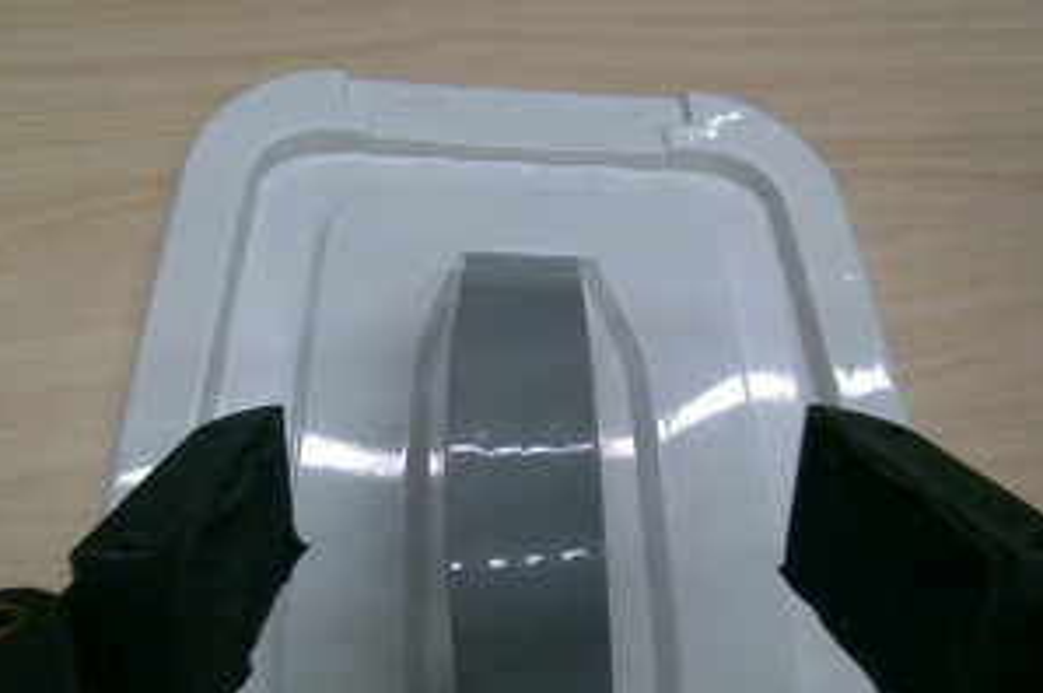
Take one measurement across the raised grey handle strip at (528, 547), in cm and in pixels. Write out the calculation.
True size ≈ 2.5 cm
Opposite edges: (445, 551), (603, 544)
Size in pixels = √((603 - 445)² + (551 - 544)²) = 158 px
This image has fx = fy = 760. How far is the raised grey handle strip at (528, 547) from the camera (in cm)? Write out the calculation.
Depth = focal length · true size / size in pixels = 760 · 2.5 / 158 = 12.0 cm
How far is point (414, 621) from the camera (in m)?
0.15
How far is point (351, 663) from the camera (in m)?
0.15
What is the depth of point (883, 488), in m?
0.08
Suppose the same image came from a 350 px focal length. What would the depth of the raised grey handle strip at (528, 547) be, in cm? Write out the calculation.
Depth = focal length · true size / size in pixels = 350 · 2.5 / 158 = 5.5 cm
